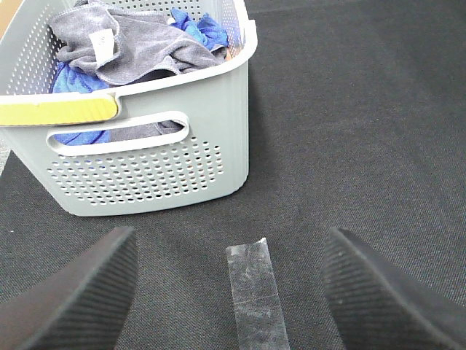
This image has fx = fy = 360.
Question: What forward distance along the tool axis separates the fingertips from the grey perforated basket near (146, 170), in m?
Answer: 0.22

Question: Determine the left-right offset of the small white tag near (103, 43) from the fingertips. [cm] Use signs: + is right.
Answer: -14

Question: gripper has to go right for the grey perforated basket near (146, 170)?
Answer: No.

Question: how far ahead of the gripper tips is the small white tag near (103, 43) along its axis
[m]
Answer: 0.34

